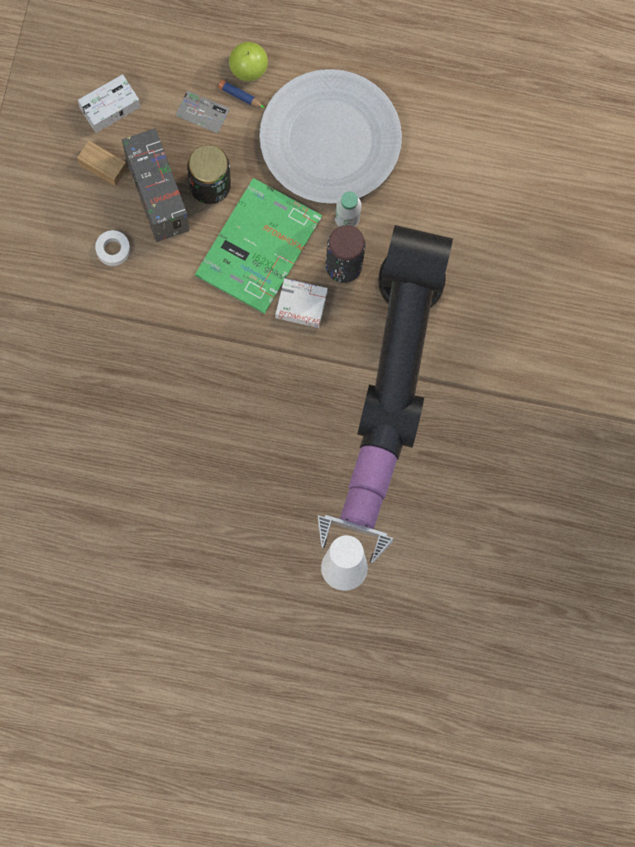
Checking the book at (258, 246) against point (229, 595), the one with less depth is the book at (258, 246).
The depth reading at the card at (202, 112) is 3.46 metres.
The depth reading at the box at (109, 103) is 3.42 metres.
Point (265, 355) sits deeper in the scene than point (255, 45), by 0.65 metres.
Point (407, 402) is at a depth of 3.22 metres.
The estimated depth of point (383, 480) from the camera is 3.20 metres.
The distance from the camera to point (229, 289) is 3.38 metres.
